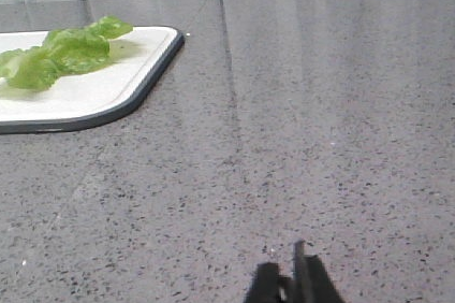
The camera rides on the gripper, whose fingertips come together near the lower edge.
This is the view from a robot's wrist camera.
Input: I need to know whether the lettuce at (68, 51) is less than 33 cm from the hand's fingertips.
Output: No.
